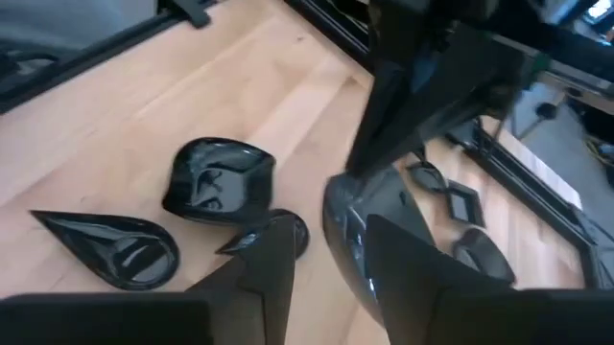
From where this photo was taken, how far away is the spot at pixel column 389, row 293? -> 0.086 m
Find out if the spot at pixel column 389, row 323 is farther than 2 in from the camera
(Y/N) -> Y
